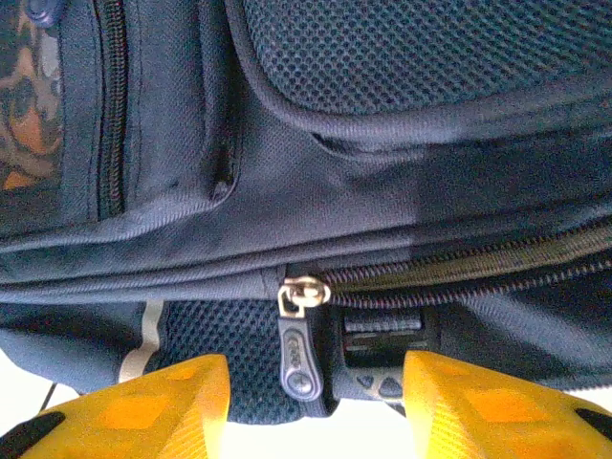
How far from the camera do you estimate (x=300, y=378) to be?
4.59 inches

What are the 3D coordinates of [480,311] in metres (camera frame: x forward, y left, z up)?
(0.106, -0.049, -0.022)

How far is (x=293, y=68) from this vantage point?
9.0 centimetres

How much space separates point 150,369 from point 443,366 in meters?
0.11

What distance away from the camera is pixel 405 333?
0.11 meters

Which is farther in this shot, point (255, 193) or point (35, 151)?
point (35, 151)

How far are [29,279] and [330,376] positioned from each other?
0.369 ft

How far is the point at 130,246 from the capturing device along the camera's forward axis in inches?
4.71

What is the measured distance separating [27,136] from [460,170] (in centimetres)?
14.9

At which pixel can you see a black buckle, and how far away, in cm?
(382, 344), 11.3 cm

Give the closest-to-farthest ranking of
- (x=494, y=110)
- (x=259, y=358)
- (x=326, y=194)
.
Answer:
(x=494, y=110) < (x=326, y=194) < (x=259, y=358)

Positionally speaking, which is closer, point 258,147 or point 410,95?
point 410,95

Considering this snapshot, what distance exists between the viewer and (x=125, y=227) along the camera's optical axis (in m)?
0.11

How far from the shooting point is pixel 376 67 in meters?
0.09

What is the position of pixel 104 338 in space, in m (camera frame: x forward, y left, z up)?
(0.155, 0.083, -0.044)

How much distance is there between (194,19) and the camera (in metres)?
0.11

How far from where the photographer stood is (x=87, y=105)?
0.409 ft

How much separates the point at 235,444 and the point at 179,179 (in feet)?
0.44
